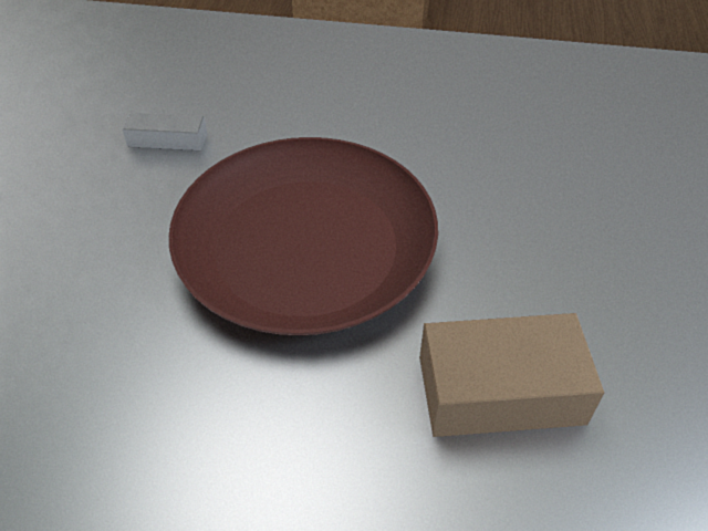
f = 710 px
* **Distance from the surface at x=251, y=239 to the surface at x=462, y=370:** 0.190 metres
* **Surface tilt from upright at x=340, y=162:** 54 degrees
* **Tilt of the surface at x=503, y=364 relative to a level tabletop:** 0 degrees
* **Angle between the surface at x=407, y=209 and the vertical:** 57 degrees
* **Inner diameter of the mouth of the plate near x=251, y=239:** 0.179 metres
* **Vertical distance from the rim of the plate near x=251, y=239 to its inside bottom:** 0.021 metres
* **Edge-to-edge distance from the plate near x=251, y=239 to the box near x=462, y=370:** 0.029 metres
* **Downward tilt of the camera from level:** 49 degrees
